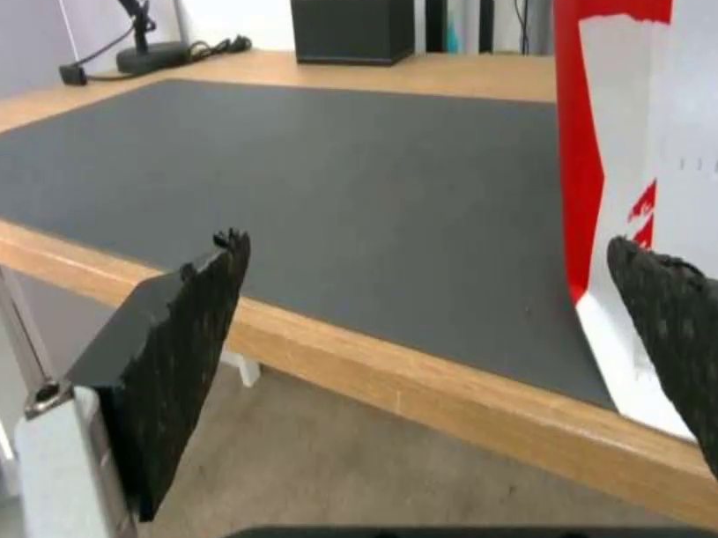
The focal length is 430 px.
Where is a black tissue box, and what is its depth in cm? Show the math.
Position in the image: (363, 25)
Opposite edges: (294, 30), (414, 23)
Span in pixels = sqrt((414 - 294)^2 + (30 - 23)^2) = 120 px
Real span: about 22.6 cm
Distance from the camera = focal length * real span / span in pixels = 430 * 22.6 / 120 = 81.0 cm
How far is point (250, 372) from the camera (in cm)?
143.3
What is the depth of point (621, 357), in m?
0.222
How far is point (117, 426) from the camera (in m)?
0.075
